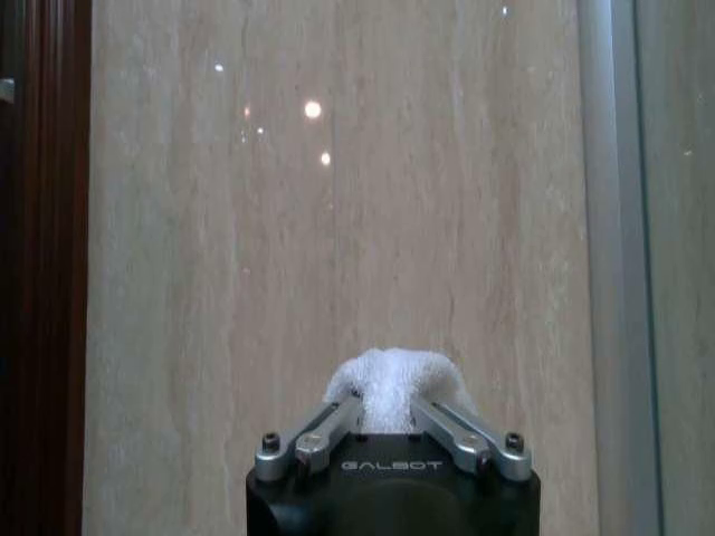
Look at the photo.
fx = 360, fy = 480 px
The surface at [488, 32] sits 0.369m from the camera.
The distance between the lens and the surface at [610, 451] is 0.324m.
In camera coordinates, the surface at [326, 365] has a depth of 0.346m.
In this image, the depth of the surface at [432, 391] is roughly 0.181m.
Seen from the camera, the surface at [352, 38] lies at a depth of 0.366m.
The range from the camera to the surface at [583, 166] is 0.361m.
